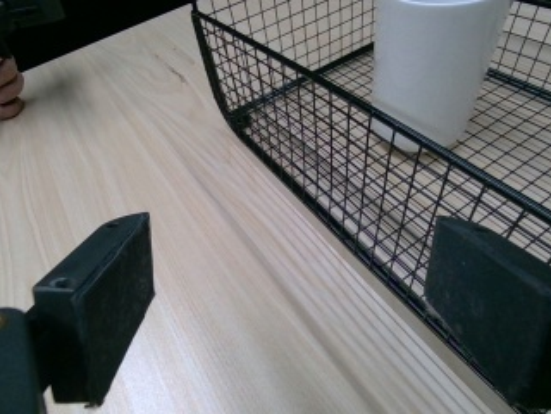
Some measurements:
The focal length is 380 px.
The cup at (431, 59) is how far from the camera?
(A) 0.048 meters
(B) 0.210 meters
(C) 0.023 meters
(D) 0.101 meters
(B) 0.210 meters
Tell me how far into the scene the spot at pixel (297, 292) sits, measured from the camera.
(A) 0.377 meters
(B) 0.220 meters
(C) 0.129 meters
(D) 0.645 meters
(B) 0.220 meters
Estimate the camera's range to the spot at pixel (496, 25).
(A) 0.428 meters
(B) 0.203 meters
(B) 0.203 meters
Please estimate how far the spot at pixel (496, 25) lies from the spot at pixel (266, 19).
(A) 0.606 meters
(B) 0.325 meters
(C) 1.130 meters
(B) 0.325 meters
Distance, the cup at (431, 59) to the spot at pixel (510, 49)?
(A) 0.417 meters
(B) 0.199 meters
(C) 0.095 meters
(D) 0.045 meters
(B) 0.199 meters
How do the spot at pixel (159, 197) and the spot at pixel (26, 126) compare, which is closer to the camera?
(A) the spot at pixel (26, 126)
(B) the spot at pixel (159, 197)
(B) the spot at pixel (159, 197)
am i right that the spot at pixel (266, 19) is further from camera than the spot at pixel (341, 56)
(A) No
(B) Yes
(B) Yes
